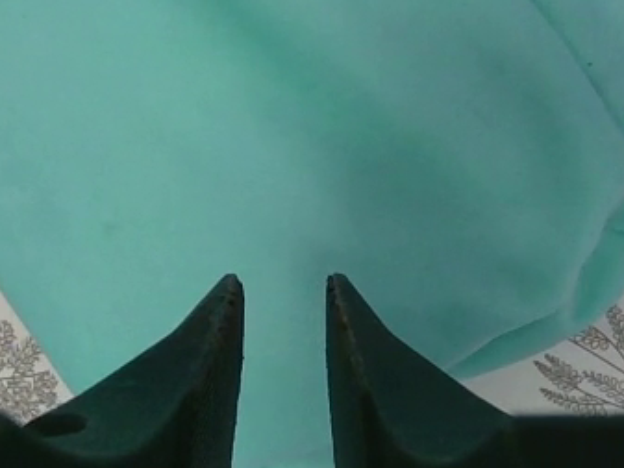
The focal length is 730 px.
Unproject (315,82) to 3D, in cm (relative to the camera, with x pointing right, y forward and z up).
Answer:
(0.1, 17.8, 3.8)

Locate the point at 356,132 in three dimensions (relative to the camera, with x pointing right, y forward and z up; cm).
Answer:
(1.1, 17.6, 2.5)

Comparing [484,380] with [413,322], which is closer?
[413,322]

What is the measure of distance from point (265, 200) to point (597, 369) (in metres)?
0.10

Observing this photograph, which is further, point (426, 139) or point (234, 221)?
point (234, 221)

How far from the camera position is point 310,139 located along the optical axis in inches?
7.27

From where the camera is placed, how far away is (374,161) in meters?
0.18

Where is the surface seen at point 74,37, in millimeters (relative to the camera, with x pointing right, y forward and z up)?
(-72, 216, 60)

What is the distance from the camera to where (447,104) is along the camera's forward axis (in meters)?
0.17

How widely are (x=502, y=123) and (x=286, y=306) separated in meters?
0.08

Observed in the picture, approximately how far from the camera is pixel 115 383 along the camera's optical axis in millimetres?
90

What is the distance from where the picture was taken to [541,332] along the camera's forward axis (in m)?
0.18

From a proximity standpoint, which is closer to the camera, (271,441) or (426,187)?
(426,187)

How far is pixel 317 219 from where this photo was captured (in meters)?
0.19

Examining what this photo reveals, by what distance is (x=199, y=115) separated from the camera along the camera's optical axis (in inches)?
7.96

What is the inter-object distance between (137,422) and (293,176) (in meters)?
0.12

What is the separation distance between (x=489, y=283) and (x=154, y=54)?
11.3 cm

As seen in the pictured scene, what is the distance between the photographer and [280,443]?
8.20 inches

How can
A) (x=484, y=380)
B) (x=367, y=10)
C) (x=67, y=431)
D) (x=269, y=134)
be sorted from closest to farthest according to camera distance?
(x=67, y=431)
(x=367, y=10)
(x=269, y=134)
(x=484, y=380)

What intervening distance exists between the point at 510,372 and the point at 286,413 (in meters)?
0.07

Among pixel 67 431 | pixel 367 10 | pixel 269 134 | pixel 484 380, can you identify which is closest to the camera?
pixel 67 431

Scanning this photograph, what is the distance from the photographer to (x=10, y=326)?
0.27 meters
